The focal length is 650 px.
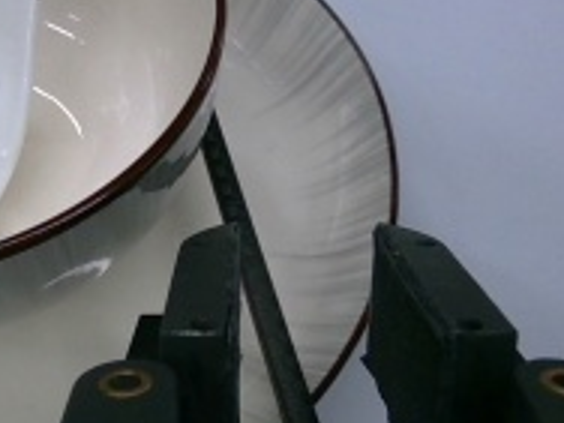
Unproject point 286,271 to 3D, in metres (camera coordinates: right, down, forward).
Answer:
(0.001, 0.015, 0.159)

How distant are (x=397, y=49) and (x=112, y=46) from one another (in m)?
0.106

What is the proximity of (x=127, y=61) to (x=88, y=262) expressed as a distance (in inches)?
2.34

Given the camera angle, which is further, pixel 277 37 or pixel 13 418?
pixel 277 37

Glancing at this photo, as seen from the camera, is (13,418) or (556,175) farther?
(556,175)

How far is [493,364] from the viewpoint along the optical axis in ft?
0.239

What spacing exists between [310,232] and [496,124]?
82mm

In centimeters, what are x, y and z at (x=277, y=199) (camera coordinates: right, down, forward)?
(-0.1, -0.3, 17.2)

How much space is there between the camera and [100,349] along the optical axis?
148mm

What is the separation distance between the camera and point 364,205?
0.514 feet

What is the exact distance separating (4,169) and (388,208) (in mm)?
84

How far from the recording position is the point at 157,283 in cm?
15.9

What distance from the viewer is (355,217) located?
0.517 ft

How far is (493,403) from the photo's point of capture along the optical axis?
7.4cm

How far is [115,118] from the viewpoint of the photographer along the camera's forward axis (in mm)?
150

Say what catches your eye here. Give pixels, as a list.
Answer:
- black chopstick (268, 331)

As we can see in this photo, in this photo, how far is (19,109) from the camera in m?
0.137

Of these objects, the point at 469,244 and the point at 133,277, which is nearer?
the point at 133,277
